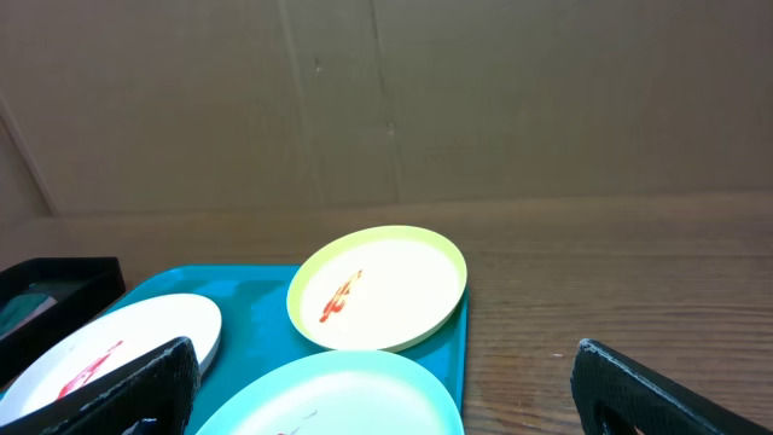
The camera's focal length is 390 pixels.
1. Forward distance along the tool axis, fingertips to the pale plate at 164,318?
about 27.4 cm
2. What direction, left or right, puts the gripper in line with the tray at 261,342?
left
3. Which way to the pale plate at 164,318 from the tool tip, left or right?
left
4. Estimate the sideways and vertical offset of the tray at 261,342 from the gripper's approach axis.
12.2 cm left, 20.5 cm down
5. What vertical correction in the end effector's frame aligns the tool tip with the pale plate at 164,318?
21.3 cm down
